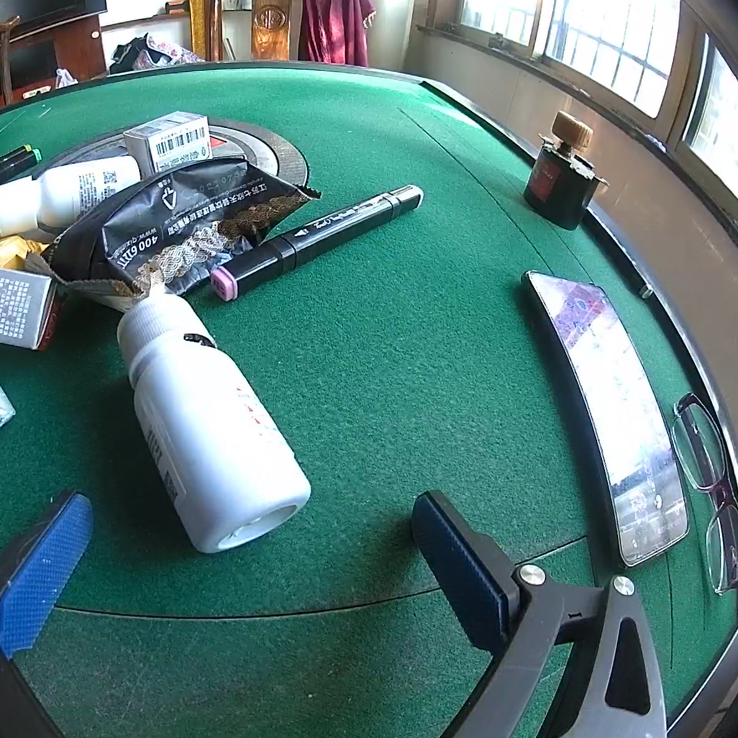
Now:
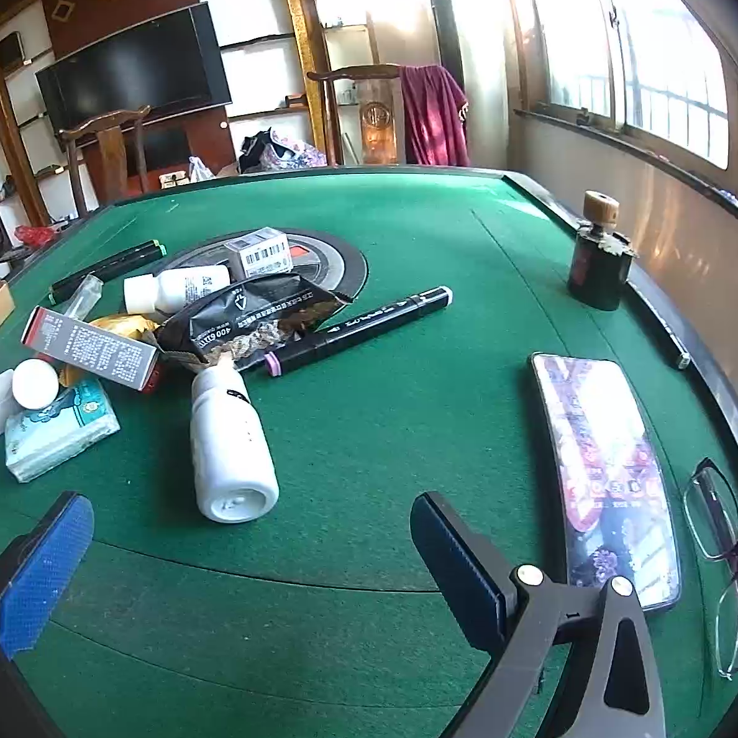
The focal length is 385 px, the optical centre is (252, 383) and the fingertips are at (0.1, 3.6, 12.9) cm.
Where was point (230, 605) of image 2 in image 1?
[275, 661]
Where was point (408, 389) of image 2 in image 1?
[409, 312]
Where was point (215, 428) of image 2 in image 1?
[185, 402]
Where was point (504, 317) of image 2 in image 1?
[480, 225]
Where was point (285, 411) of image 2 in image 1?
[259, 351]
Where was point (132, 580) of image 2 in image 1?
[117, 658]
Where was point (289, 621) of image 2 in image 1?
[358, 657]
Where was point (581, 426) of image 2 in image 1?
[592, 356]
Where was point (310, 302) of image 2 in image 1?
[263, 196]
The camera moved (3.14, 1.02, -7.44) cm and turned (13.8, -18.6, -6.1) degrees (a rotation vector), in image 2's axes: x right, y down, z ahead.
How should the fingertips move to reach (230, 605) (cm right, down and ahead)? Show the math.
In image 1: (275, 661)
Lens distortion: too large to triangulate
Estimated depth ≈ 14.1 cm
Right of the camera ≈ -0.9 cm
Down from the camera ≈ 9.3 cm
Offset = (right, down, depth) − fingertips = (-0.9, 9.3, 14.1) − (0.1, 3.6, 12.9) = (-1.0, 5.7, 1.2) cm
If I closed now, would that point be between the fingertips? no
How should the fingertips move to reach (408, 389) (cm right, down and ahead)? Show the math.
In image 1: (409, 312)
Lens distortion: small
With the camera's turn undone = (409, 312) rotated by (-13.8, 18.6, 6.1) degrees = (584, 429)
Parallax in x = 584 − 408 = 176 px
Pixels from centre = 584 − 252 = 332 px
Depth = (focal length × move right − pixels from centre × move ahead) / parallax = (385 × 3.14 − 332 × (-7.44)) / 176 = (1208.9 − (-2470.08)) / 176 = 3678.98 / 176 = 20.9 cm
Right of the camera ≈ 9.0 cm
Down from the camera ≈ 0.4 cm
Offset = (right, down, depth) − fingertips = (9.0, 0.4, 20.9) − (0.1, 3.6, 12.9) = (8.9, -3.2, 8.0) cm
If I closed now, would that point be between the fingertips? no
